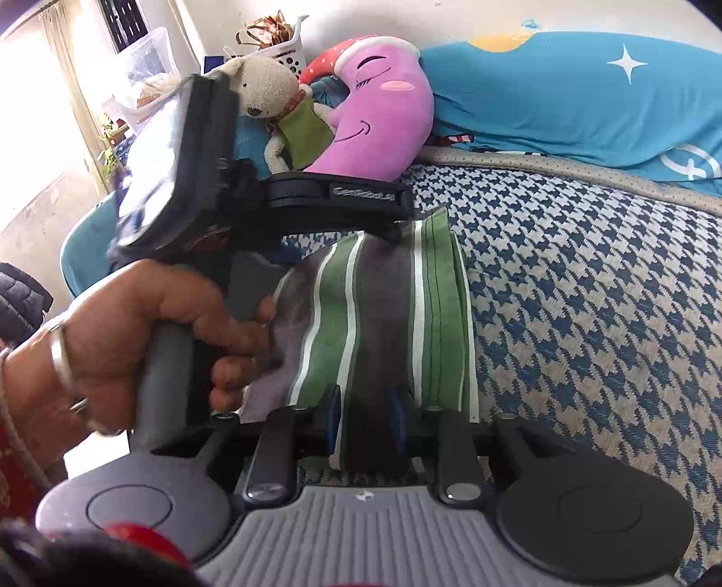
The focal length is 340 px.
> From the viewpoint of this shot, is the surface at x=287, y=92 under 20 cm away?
No
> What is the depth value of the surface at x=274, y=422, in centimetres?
8.3 cm
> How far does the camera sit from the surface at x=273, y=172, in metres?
0.520 m
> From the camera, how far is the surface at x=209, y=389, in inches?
5.4 in
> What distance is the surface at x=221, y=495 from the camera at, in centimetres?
5.1 cm
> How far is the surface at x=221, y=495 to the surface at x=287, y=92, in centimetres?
53.3 cm
